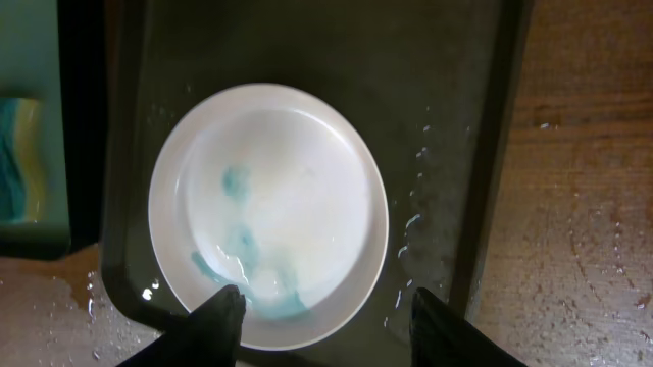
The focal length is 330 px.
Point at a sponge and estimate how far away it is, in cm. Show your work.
Pixel: (21, 167)
Opposite edges: (22, 99), (22, 221)
Size in pixels = 221 - 99 = 122 px
Physical size ≈ 11.5 cm
Distance = focal length · physical size / size in pixels = 330 · 11.5 / 122 = 31.1 cm
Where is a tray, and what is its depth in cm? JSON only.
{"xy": [411, 61], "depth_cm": 22.0}
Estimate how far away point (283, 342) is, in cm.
23.4
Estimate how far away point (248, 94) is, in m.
0.243
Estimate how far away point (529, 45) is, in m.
0.199
